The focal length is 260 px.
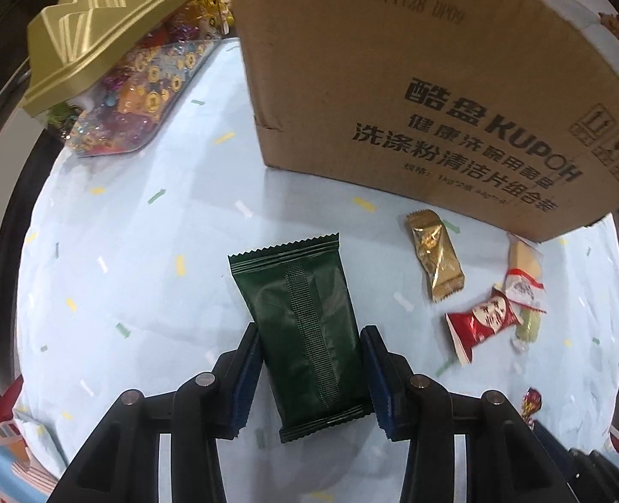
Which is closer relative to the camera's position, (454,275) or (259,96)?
(259,96)

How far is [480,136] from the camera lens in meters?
0.091

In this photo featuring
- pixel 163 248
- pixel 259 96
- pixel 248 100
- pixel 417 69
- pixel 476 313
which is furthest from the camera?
pixel 248 100

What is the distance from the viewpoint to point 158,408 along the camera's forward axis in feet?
0.211

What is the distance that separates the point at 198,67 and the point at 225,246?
0.204m

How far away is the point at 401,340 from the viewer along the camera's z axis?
14.2 centimetres

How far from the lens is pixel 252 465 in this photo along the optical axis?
11.8cm

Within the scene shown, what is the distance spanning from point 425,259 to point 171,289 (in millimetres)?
158

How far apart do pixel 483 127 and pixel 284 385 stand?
14.3cm

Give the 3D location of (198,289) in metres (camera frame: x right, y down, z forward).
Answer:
(-0.067, 0.023, 0.148)

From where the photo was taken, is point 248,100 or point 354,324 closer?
point 354,324

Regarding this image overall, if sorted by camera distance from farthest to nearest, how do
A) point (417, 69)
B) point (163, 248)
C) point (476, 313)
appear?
point (163, 248) > point (476, 313) > point (417, 69)

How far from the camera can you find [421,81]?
77 millimetres

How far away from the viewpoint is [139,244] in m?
0.155

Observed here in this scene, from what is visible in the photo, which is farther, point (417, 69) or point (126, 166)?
point (126, 166)

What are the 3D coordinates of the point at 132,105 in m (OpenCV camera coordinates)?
(-0.135, -0.114, 0.145)

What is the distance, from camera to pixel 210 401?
2.67 inches

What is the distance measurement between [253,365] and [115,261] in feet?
0.443

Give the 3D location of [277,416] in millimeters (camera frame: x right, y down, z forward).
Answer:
(-19, 94, 128)

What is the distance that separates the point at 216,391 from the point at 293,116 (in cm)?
11.9

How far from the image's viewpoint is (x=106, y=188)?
0.167m

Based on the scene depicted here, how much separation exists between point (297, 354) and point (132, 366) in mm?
117

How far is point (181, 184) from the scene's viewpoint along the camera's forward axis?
167 millimetres
